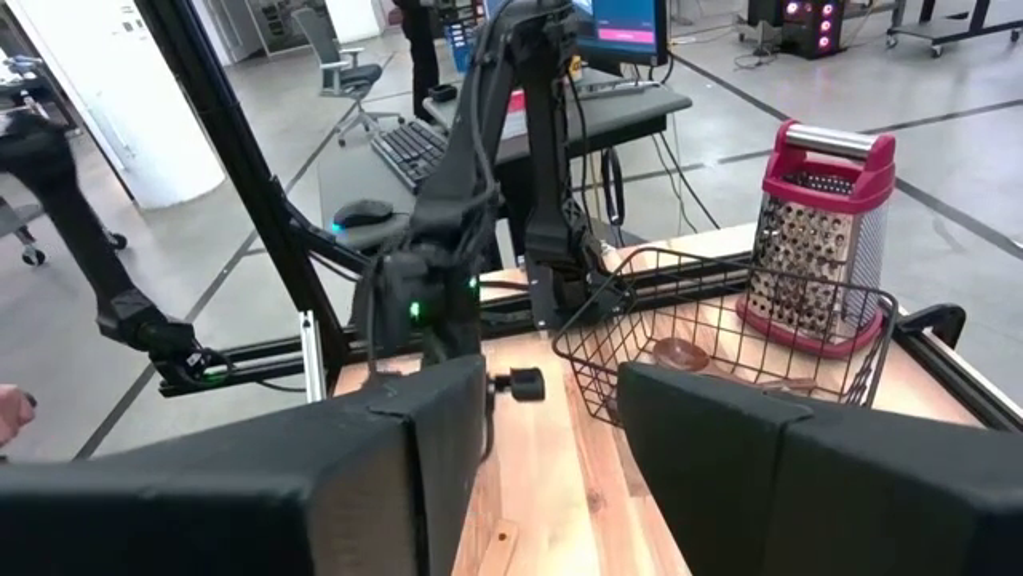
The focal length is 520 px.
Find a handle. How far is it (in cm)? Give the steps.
Location: (847, 144)
Edges: (785, 135), (872, 149)
Size in the image = √((872 - 785)² + (149 - 135)²) = 88 px
Real size ≈ 8.6 cm
Depth = focal length × real size / size in the image = 520 × 8.6 / 88 = 50.8 cm
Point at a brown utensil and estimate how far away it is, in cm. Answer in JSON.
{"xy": [680, 354], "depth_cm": 66.5}
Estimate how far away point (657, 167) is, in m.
3.272
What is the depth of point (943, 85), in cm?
361.6
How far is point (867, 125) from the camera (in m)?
3.315
